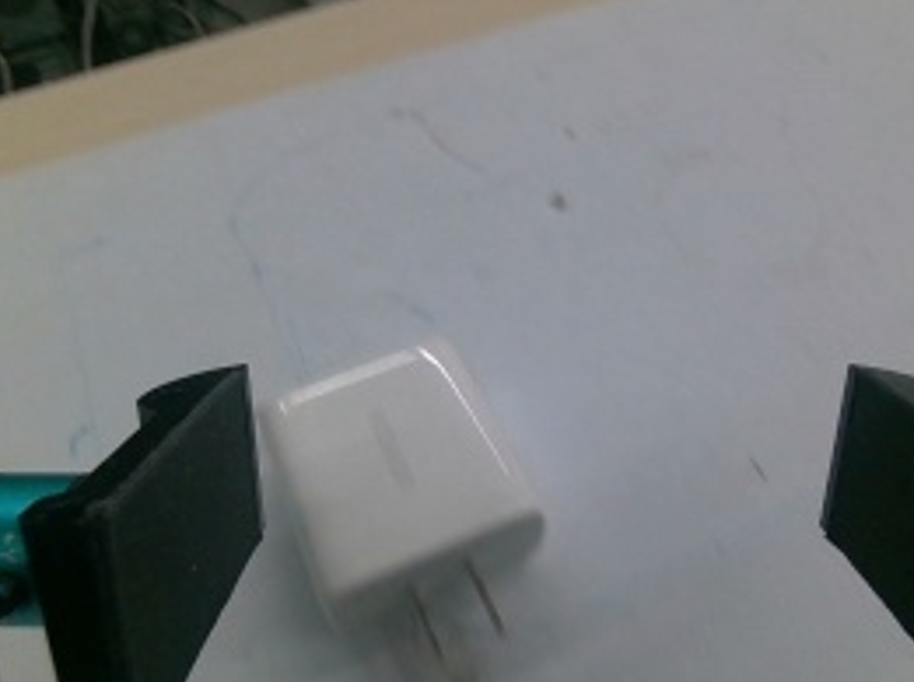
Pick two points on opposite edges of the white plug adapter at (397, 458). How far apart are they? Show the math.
Real size ≈ 5.1 cm
Opposite edges: (366, 364), (441, 589)
Size in pixels = √((441 - 366)² + (589 - 364)²) = 237 px
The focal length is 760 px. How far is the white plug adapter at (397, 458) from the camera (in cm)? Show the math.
Distance from the camera = focal length × real size / size in pixels = 760 × 5.1 / 237 = 16.4 cm
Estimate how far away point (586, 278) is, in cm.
21.7
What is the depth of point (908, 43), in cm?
27.3
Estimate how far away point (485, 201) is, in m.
0.235
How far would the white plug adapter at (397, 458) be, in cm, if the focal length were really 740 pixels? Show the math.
Distance from the camera = focal length × real size / size in pixels = 740 × 5.1 / 237 = 15.9 cm
